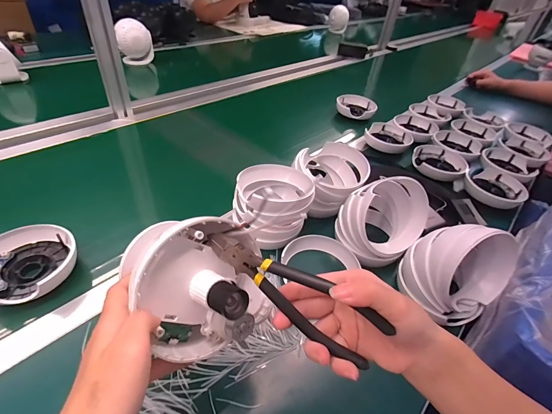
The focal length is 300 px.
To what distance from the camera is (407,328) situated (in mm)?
208

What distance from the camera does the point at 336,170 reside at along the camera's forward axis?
0.581 meters

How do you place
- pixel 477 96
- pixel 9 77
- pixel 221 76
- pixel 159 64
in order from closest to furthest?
pixel 9 77, pixel 477 96, pixel 159 64, pixel 221 76

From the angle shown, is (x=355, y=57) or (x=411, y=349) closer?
(x=411, y=349)

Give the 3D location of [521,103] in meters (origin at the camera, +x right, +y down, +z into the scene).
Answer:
(1.067, -0.452, 1.314)

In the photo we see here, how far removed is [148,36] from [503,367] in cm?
128.3

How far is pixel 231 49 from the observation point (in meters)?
1.848

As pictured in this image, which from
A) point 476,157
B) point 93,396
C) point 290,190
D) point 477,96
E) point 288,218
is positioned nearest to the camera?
point 93,396

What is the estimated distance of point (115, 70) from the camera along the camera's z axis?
71.1 centimetres

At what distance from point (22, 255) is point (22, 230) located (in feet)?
0.112

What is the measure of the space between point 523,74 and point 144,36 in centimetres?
222.4

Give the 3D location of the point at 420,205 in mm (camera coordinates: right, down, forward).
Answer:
(224, -2, 470)

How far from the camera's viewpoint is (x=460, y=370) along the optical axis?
226mm

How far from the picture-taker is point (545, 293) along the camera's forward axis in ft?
1.069

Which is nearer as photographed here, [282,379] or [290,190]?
[282,379]

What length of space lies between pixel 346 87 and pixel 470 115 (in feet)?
2.828

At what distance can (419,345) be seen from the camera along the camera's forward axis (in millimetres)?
218

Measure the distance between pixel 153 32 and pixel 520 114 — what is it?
161.9 centimetres

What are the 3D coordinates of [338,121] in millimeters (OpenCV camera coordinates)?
(190, -259, 919)

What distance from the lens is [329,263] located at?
19.29 inches

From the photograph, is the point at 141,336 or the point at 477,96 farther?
the point at 477,96

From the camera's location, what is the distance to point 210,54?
187.5cm

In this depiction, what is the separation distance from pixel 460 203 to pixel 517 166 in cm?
38.4
